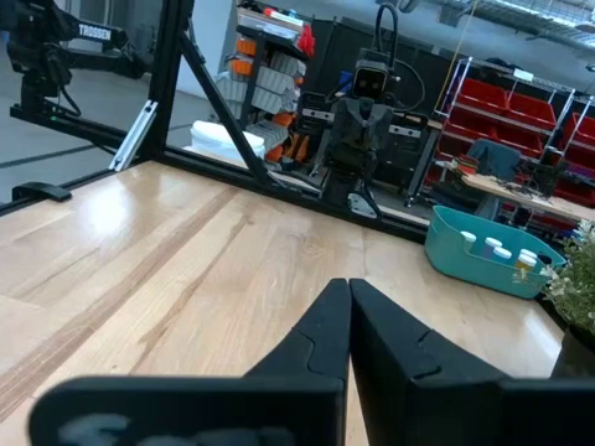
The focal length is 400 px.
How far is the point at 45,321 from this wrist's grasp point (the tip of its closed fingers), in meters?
0.30

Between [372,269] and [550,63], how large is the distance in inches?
191.52

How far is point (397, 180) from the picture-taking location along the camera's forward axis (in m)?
4.31

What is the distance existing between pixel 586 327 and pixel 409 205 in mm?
3856

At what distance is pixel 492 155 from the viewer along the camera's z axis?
3.21 m

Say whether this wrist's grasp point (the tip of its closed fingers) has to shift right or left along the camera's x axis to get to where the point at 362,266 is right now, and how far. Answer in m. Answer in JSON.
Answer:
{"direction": "right", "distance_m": 0.082}

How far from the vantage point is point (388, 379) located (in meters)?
0.07

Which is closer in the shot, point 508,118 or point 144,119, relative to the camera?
point 144,119

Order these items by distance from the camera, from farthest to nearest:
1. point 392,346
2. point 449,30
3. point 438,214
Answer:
1. point 449,30
2. point 438,214
3. point 392,346

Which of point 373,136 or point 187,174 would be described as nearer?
point 373,136

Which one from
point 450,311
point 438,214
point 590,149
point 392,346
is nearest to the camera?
point 392,346

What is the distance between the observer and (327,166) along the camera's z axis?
747mm

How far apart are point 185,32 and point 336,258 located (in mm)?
464

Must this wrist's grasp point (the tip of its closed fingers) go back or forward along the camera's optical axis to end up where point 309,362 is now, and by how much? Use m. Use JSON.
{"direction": "back", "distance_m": 0.047}

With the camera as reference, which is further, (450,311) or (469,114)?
(469,114)

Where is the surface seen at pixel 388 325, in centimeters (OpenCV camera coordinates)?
(1.7, 1.9, 7.6)

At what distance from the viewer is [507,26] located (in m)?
4.29

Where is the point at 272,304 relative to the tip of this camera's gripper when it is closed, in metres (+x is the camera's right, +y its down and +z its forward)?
(-0.040, 0.067, 0.319)

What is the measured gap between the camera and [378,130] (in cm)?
55.0

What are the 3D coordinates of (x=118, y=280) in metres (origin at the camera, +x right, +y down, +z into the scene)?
(-0.173, 0.056, 0.389)

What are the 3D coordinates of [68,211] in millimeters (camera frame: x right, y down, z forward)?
(-278, -14, 491)

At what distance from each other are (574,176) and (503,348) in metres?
3.76

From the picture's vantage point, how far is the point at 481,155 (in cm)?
325.2

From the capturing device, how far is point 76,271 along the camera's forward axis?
1.257ft

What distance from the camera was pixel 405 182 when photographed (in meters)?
4.28

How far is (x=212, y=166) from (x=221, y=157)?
0.238ft

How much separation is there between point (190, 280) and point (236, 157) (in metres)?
0.52
